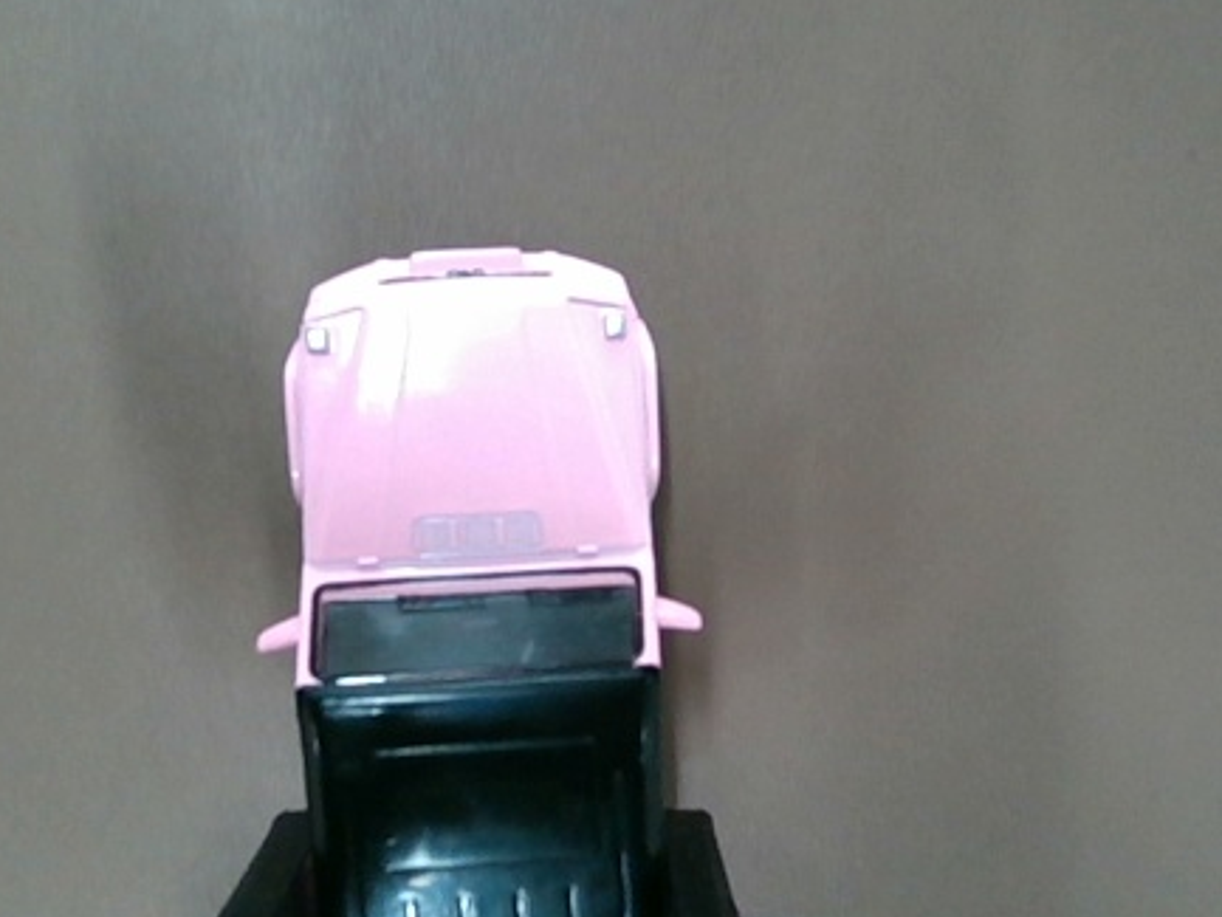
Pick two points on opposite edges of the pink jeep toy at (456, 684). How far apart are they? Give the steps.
Real size ≈ 4.5 cm
Edge pixels: (297, 684), (658, 684)
Apparent size = 658 - 297 = 361 px
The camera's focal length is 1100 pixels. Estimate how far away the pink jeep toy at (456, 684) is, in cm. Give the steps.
Distance = focal length × real size / apparent size = 1100 × 4.5 / 361 = 13.7 cm
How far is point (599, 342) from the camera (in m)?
0.152
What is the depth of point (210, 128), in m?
0.164
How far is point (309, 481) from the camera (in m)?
0.148
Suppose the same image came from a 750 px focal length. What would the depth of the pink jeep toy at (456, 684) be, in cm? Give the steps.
Distance = focal length × real size / apparent size = 750 × 4.5 / 361 = 9.3 cm
